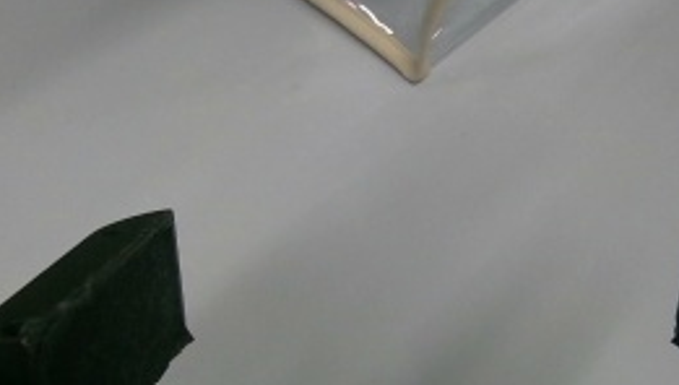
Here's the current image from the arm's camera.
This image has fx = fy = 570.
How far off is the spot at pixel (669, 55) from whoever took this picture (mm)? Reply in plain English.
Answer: The distance from the camera to the spot at pixel (669, 55) is 275 mm.
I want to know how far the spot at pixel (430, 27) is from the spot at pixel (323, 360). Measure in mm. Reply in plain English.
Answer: As the crow flies, the spot at pixel (430, 27) to the spot at pixel (323, 360) is 166 mm.
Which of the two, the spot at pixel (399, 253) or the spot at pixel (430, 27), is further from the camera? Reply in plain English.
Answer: Ranking the spot at pixel (399, 253) and the spot at pixel (430, 27) by depth, the farther comes out as the spot at pixel (430, 27).
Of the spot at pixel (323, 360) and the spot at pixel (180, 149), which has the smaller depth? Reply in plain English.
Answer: Between the spot at pixel (323, 360) and the spot at pixel (180, 149), the one more in the foreground is the spot at pixel (323, 360).
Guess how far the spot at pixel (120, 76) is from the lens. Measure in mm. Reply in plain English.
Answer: From where the picture was taken, the spot at pixel (120, 76) is about 271 mm away.
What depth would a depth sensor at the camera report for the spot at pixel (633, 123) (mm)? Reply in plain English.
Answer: The camera's distance to the spot at pixel (633, 123) comes out to 256 mm.
